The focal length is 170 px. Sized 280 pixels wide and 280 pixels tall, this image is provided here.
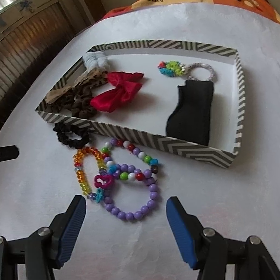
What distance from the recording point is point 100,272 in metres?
0.139

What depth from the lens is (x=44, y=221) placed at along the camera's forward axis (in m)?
0.186

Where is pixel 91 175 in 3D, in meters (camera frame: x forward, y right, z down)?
(0.208, -0.064, 0.046)

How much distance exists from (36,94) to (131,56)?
27.3 centimetres

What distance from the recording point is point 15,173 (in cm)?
24.8

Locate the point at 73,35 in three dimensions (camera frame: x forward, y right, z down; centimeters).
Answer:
(64.2, -30.0, -51.4)

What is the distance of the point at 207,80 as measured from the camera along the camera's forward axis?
24.8 centimetres

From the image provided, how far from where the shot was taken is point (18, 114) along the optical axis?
1.166 feet

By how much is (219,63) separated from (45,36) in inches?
25.41

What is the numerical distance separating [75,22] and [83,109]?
2.217 feet

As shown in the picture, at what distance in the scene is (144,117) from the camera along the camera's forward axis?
0.240 meters

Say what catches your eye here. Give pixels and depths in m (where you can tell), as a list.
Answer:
- striped tray (186, 148): 0.170 m
- black scrunchie (70, 135): 0.255 m
- white table (267, 187)
- red bow (118, 92): 0.251 m

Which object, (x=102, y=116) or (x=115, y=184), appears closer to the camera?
(x=115, y=184)

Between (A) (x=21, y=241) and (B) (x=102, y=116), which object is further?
(B) (x=102, y=116)

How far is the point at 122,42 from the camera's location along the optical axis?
33.3 cm

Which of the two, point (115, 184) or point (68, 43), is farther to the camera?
point (68, 43)

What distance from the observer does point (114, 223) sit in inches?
6.63

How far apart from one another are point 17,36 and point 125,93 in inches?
21.12
